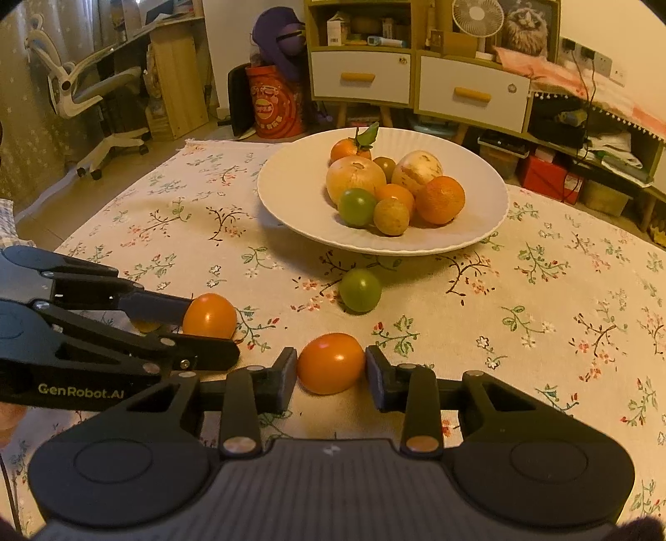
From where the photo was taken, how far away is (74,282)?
125 mm

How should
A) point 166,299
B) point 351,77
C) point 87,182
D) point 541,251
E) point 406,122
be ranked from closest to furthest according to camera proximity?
point 166,299
point 541,251
point 351,77
point 406,122
point 87,182

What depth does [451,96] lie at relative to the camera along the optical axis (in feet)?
2.682

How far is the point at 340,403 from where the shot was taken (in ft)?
0.503

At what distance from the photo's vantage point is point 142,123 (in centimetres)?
150.2

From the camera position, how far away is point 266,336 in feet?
0.620

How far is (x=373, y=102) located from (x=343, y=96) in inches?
4.47

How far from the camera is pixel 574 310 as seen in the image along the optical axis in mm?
175

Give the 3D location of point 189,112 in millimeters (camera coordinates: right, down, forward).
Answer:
(-823, -992, 1472)

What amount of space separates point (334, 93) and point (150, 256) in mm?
1005

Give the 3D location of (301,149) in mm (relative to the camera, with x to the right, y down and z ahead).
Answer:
(-29, -133, 289)

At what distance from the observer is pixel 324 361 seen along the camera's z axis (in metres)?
0.137

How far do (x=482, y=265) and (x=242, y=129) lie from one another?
4.500 feet

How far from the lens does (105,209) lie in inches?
12.46

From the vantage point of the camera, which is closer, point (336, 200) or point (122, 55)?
point (336, 200)

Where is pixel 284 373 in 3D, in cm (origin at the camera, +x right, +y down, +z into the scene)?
(-1.7, 3.3, 11.1)

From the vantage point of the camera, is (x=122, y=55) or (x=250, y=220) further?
(x=122, y=55)

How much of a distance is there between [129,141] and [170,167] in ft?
5.026

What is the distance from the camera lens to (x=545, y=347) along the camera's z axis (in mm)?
159

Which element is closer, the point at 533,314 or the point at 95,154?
the point at 533,314

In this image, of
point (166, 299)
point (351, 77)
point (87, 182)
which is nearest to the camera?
point (166, 299)

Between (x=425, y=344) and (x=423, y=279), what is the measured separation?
0.169ft

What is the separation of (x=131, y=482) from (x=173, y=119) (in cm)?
186.8
